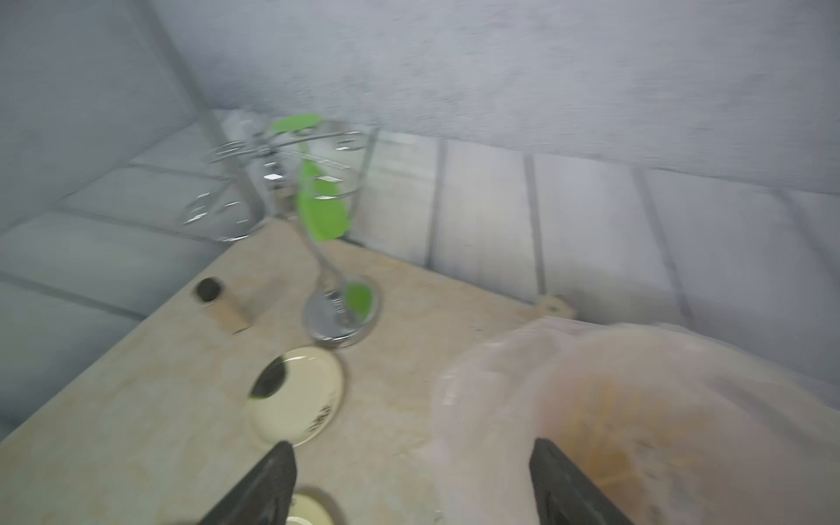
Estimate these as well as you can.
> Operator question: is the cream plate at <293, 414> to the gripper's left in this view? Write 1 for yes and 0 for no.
1
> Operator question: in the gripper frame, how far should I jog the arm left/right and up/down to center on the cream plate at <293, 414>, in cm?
18.9 centimeters left / 28.7 centimeters down
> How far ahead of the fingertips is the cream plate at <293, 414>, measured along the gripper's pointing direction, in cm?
25.4 centimeters
